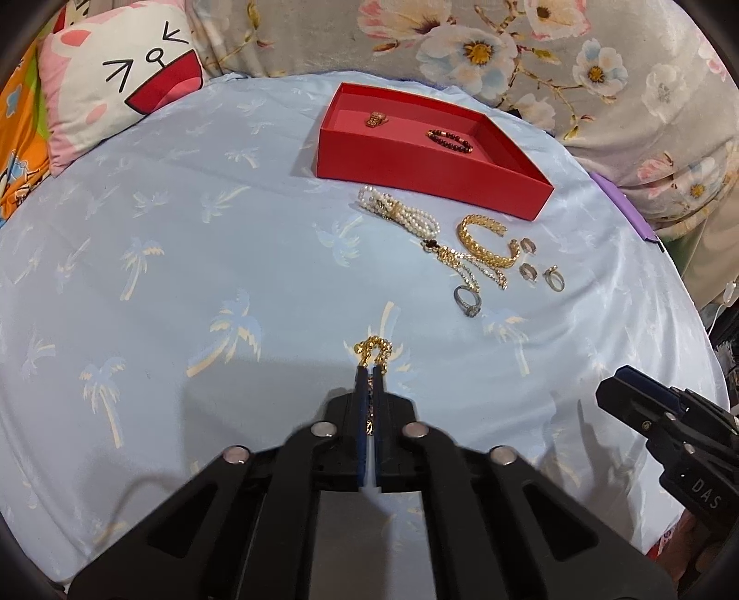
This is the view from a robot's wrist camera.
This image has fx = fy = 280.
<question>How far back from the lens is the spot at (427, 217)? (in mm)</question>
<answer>219 millimetres from the camera.</answer>
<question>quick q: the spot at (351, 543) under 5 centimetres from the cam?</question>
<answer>no</answer>
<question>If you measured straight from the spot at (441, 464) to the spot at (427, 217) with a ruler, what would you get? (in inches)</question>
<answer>Estimated: 7.6 inches.</answer>
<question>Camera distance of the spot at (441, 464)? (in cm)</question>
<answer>6.3 centimetres.</answer>
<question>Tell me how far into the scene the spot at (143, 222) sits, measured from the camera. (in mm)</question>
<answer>That's 173 millimetres.</answer>
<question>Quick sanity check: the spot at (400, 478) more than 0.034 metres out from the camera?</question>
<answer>yes</answer>
